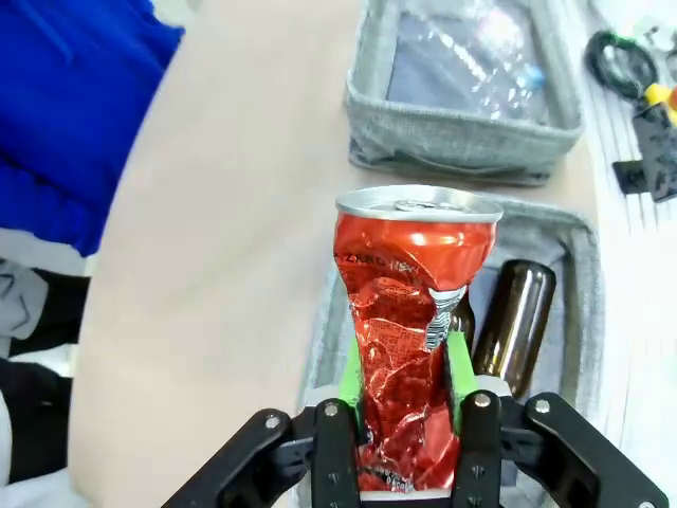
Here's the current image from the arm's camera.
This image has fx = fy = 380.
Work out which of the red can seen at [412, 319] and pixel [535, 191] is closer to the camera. The red can seen at [412, 319].
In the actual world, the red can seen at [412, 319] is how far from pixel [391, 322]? 6 millimeters.
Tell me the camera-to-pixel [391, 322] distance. 110 millimeters.
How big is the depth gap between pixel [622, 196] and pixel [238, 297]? 85 millimeters.
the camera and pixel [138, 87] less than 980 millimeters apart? Yes.
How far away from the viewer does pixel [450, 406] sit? 109 millimeters.
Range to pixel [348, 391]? 114 millimeters.
